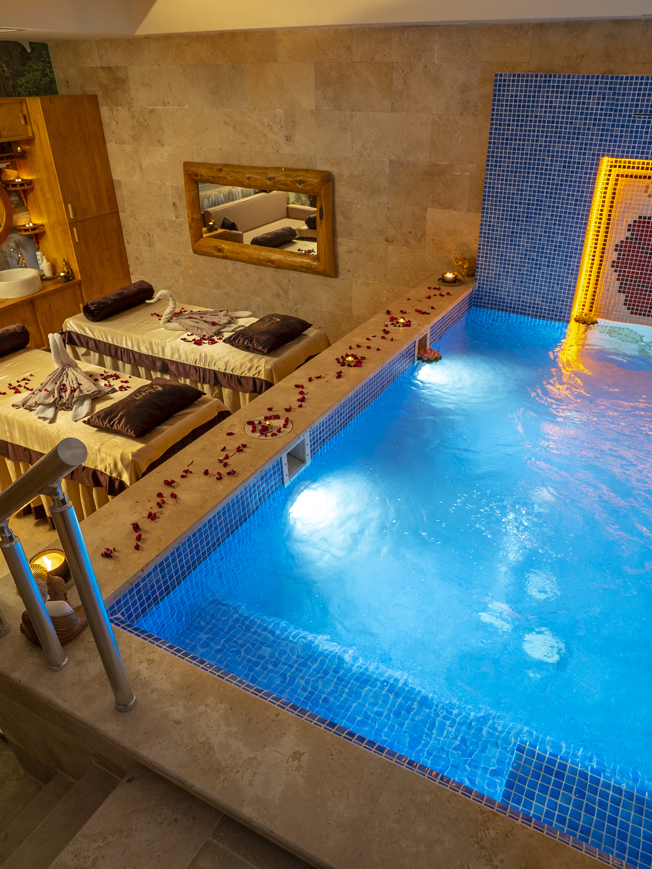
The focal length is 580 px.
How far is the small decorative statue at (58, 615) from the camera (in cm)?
164.8
